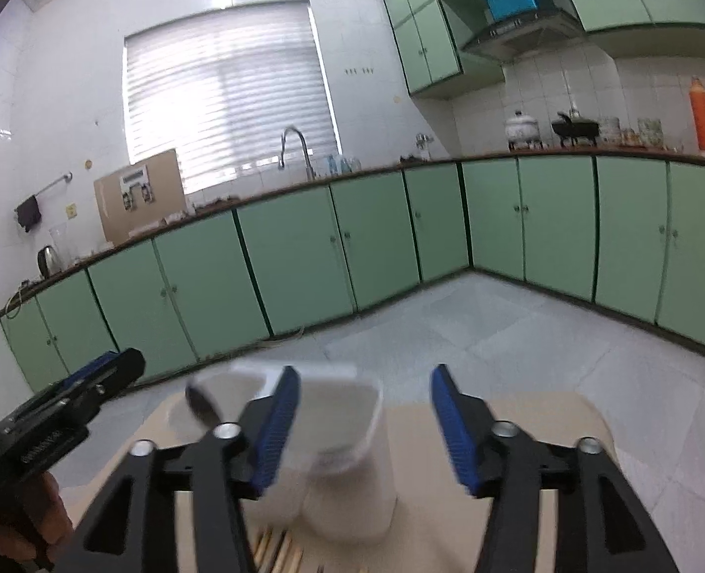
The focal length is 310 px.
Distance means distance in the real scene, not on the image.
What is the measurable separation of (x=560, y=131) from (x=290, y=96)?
5.575ft

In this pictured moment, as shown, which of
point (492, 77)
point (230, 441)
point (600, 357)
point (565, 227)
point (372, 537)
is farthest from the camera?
point (492, 77)

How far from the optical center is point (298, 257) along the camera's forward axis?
1.514 m

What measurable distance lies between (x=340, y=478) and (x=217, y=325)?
149.8 cm

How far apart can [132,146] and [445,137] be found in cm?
239.0

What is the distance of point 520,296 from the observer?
1.509 meters

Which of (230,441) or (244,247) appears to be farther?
(244,247)

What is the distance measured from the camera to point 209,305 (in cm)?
141.4

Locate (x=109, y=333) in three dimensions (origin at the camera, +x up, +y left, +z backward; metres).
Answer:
(-0.235, 1.293, -1.223)

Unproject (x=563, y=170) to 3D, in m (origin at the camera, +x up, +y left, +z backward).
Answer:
(0.543, -0.966, -1.089)

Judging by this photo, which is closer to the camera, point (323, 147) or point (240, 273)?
point (240, 273)

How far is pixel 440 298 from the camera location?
1.729m

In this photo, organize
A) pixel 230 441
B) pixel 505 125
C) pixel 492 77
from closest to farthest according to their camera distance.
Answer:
pixel 230 441
pixel 505 125
pixel 492 77

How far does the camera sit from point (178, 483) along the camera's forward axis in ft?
0.205

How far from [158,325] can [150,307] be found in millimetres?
103

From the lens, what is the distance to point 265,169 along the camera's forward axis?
73.28 inches

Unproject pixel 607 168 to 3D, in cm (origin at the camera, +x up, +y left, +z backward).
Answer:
(50.3, -105.2, -86.4)

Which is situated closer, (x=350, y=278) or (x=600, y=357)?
(x=600, y=357)

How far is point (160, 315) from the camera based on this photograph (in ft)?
4.343

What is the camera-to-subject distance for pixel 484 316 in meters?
1.416

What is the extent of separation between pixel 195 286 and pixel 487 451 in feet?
5.022

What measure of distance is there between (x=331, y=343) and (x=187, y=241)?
874 millimetres

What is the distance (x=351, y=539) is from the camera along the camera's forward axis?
0.552 feet
